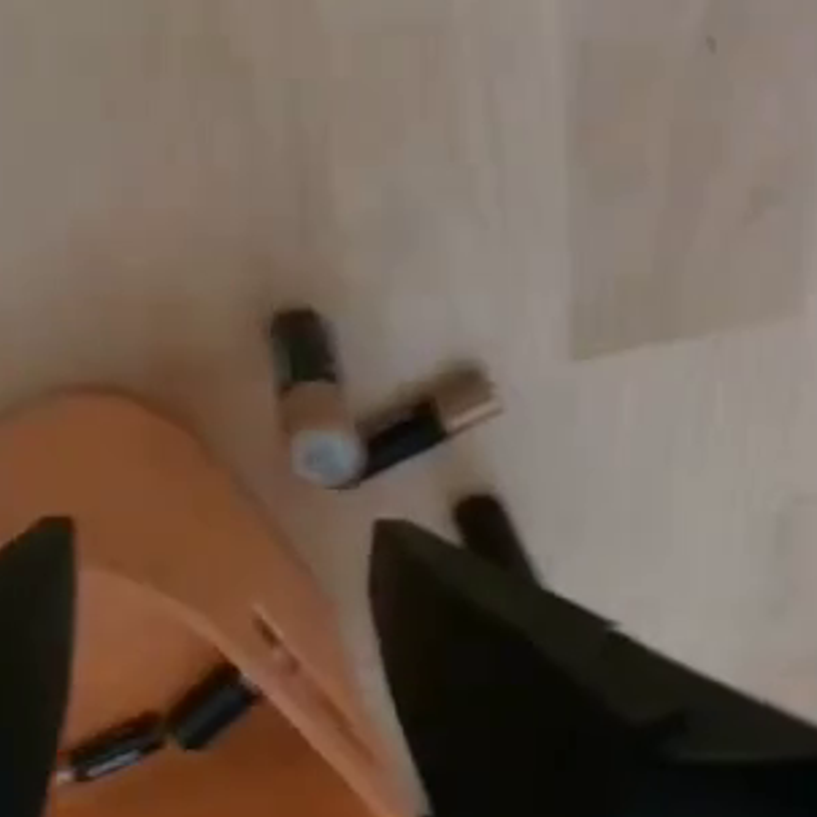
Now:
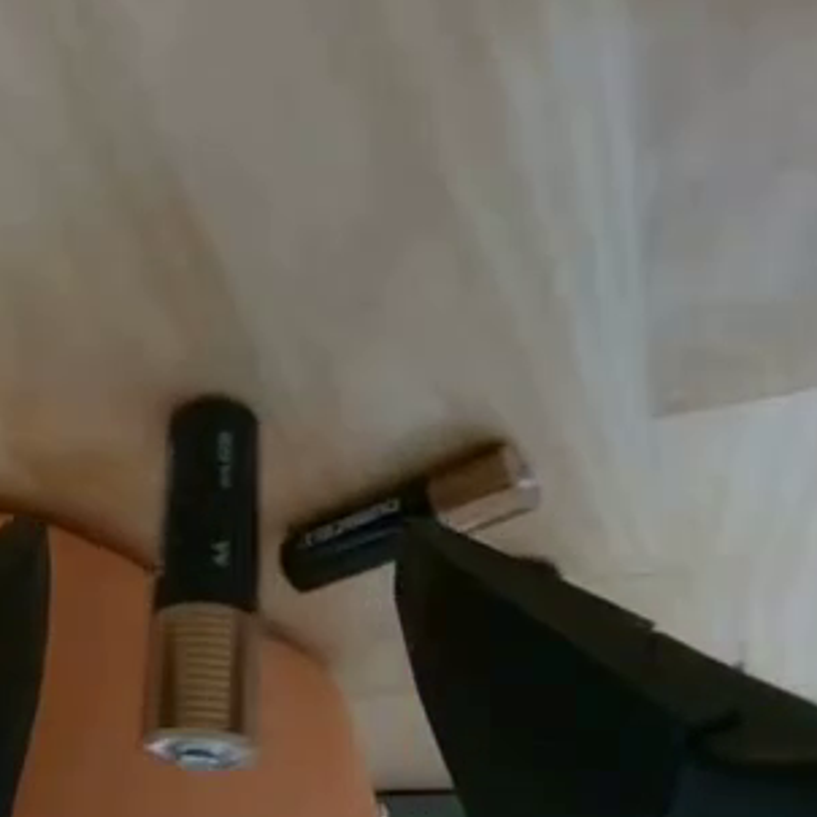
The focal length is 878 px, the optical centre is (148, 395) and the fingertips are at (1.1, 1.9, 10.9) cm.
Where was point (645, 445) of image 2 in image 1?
[566, 379]
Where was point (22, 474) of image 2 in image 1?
[146, 374]
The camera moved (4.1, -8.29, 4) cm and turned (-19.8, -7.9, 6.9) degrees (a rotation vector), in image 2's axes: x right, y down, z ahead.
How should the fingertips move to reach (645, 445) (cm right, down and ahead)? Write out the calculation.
Match in image 1: (566, 379)
Lens distortion: small
With the camera's turn undone = (566, 379) rotated by (19.8, 7.9, -6.9) degrees = (745, -24)
Parallax in y = -24 - 445 = -469 px
Pixels from centre = -24 - 395 = -419 px
Depth = (focal length * move down - pixels from centre * move ahead) / parallax = (878 * (-8.29) - (-419) * 4) / (-469) = (-7278.62 - (-1676)) / (-469) = -5602.62 / (-469) = 11.9 cm
Right of the camera = (x - centre x) * depth / focal length = (645 - 148) * 11.9 / 878 = 6.7 cm
Down from the camera = (y - centre y) * depth / focal length = (445 - 395) * 11.9 / 878 = 0.7 cm
Offset = (right, down, depth) - fingertips = (6.7, 0.7, 11.9) - (1.1, 1.9, 10.9) = (5.6, -1.2, 1.0) cm
Between the fingers? no
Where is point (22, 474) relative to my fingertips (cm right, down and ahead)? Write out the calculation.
Match in image 1: (146, 374)
Lens distortion: small
With the camera's turn undone = (146, 374) rotated by (19.8, 7.9, -6.9) degrees = (251, 46)
Parallax in y = 46 - 474 = -428 px
Pixels from centre = 46 - 395 = -349 px
Depth = (focal length * move down - pixels from centre * move ahead) / parallax = (878 * (-8.29) - (-349) * 4) / (-428) = (-7278.62 - (-1396)) / (-428) = -5882.62 / (-428) = 13.7 cm
Right of the camera = (x - centre x) * depth / focal length = (22 - 148) * 13.7 / 878 = -2.0 cm
Down from the camera = (y - centre y) * depth / focal length = (474 - 395) * 13.7 / 878 = 1.2 cm
Offset = (right, down, depth) - fingertips = (-2.0, 1.2, 13.7) - (1.1, 1.9, 10.9) = (-3.1, -0.7, 2.8) cm
Between the fingers? no
